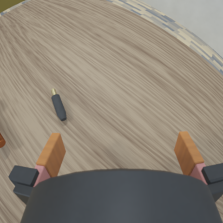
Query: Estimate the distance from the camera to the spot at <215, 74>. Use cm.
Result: ~21.0 cm.
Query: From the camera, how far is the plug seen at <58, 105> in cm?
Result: ~14.4 cm.
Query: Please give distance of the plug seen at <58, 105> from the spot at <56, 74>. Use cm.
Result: ~5.1 cm.
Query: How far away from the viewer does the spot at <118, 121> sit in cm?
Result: ~15.4 cm.
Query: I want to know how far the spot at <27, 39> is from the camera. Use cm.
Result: ~19.8 cm.
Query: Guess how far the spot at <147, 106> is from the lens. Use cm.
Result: ~16.6 cm.
